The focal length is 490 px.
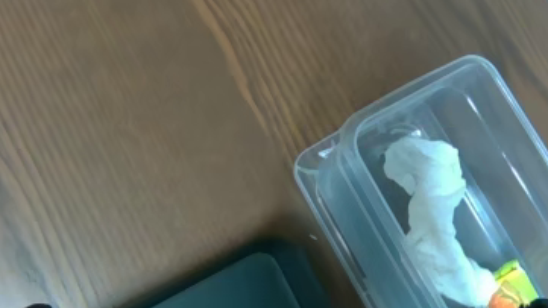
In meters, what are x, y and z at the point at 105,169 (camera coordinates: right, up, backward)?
(-0.124, -0.011, -0.365)

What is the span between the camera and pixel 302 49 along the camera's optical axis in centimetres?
43.1

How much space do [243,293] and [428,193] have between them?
16.3cm

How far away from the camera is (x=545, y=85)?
0.489m

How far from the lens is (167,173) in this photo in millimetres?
375

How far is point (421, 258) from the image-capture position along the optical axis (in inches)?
15.09

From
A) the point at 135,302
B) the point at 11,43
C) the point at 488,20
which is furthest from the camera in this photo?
the point at 488,20

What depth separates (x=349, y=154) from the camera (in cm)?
36.0

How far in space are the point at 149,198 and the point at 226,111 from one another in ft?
0.301

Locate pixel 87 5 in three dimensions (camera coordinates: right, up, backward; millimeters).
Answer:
(-148, 118, -394)

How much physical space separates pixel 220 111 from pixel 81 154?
110mm

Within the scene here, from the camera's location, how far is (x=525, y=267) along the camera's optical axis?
42.7cm

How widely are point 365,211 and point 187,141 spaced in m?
0.146

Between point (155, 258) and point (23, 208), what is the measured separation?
0.097 m

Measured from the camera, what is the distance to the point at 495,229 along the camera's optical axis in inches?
16.92

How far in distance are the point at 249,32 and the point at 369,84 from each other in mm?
115

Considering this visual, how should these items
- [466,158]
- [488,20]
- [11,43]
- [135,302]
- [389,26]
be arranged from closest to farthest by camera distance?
[135,302], [11,43], [466,158], [389,26], [488,20]

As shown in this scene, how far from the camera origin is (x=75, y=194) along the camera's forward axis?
1.164 feet

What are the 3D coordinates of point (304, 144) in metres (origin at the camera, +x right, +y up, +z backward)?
(0.025, 0.008, -0.408)

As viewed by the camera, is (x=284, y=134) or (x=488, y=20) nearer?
(x=284, y=134)

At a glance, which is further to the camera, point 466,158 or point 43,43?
point 466,158

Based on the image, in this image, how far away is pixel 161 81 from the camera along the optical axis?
1.288ft

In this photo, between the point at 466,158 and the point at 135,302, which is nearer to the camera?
the point at 135,302
